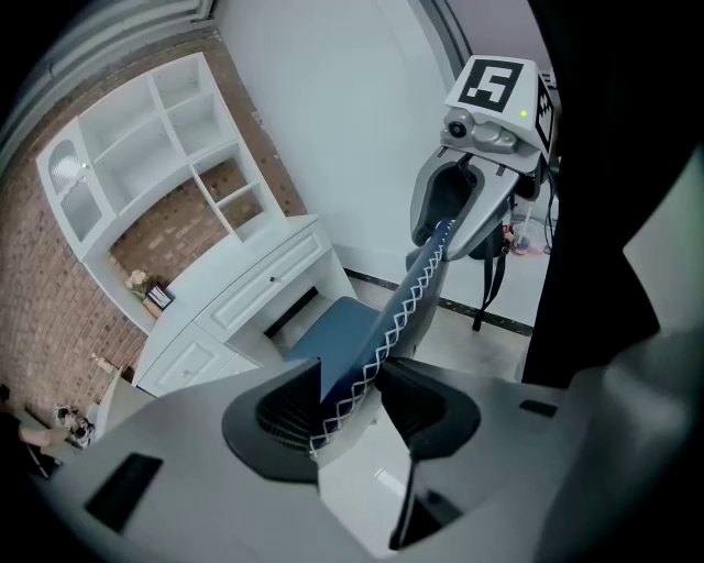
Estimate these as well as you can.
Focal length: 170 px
Between the white worktop at x=224, y=280 and the pale floor at x=474, y=352, how far is it (inches)? 46.5
does the pale floor at x=474, y=352 sit closer to the lens than the white worktop at x=224, y=280 does nope
Give me the depth of the spot at pixel x=466, y=264. I need it in inches. 26.4
Which one is more distant from the lens: the spot at pixel x=424, y=136 or the spot at pixel x=385, y=319? spot at pixel x=424, y=136
distance from camera to the spot at pixel x=441, y=307 (inches)? 37.6
